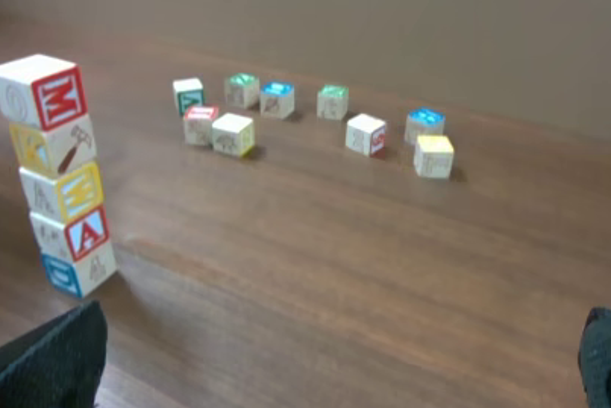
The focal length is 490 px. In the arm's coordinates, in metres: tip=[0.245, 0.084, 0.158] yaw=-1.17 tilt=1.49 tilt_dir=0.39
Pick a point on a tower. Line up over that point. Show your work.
Tower: at (56, 175)
Spot straight below the gripper: below the image
Gap right in the image ≈ -0.157 m
Gap up in the image ≈ 0.166 m
Image right, in the arm's axes = (cos(yaw), sin(yaw)) = (cos(-1.17), sin(-1.17)) = (0.390, -0.921)
Image up, in the arm's axes = (-sin(yaw), cos(yaw)) = (0.921, 0.390)
Move = gap right × image right + gap up × image up = -0.157 × (0.390, -0.921) + 0.166 × (0.921, 0.390) = (0.092, 0.209) m
New position = tip + move = (0.245, 0.084) + (0.092, 0.209) = (0.337, 0.293) m
Length of the move = √(0.092² + 0.209²) = 0.228 m
Lined up already (within 0.02 m)? 0.228 ≥ 0.02, so no
